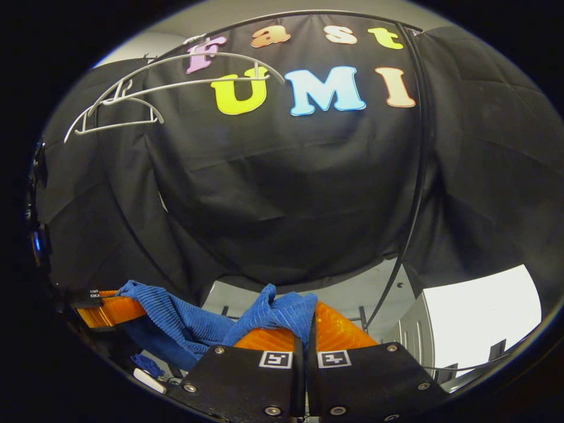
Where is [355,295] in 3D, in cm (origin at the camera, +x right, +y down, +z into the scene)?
(41.1, 55.7, 93.1)

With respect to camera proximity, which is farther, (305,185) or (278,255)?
(278,255)

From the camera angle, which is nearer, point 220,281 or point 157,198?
point 157,198

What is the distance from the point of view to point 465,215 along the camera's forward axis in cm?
61.0

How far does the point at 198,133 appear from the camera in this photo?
3.088ft

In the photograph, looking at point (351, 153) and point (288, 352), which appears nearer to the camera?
point (288, 352)

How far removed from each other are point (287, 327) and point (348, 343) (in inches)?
1.50

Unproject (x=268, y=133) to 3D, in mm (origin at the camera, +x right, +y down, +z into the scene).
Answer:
(-78, -456, 902)

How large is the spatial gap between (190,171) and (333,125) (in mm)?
832

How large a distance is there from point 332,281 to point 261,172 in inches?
33.43

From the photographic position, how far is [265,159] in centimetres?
93.2

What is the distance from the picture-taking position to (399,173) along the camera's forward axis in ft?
3.046

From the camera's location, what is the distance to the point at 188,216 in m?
1.079

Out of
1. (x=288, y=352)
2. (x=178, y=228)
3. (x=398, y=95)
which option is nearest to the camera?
(x=288, y=352)

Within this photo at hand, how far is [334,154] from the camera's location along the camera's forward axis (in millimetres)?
885

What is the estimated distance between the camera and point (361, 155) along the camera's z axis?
34.43 inches

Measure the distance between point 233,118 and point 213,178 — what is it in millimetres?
390

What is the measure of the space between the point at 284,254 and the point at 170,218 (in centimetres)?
77.1

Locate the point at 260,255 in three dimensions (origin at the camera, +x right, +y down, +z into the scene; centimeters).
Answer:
(-13.5, 30.2, 112.1)

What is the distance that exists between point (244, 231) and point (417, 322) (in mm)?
969

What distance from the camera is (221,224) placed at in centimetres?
107.0

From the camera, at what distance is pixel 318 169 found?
2.982ft

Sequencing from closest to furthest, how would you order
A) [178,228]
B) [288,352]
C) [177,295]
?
[288,352] < [177,295] < [178,228]
